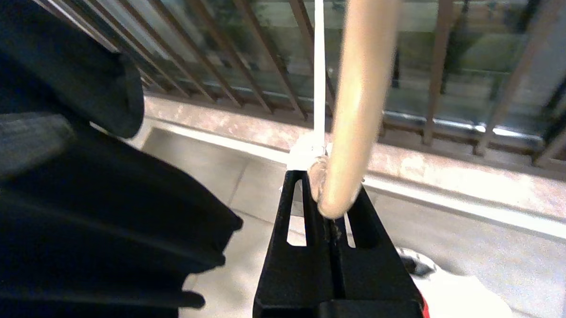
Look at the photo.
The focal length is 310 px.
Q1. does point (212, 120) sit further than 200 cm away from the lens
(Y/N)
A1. N

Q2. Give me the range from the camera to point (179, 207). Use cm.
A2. 56.3

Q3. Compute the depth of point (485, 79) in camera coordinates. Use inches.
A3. 22.6

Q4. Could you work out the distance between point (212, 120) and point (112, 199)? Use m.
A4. 0.757

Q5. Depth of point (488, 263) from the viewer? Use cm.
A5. 87.5

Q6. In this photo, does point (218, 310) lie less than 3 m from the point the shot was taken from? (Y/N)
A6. Y

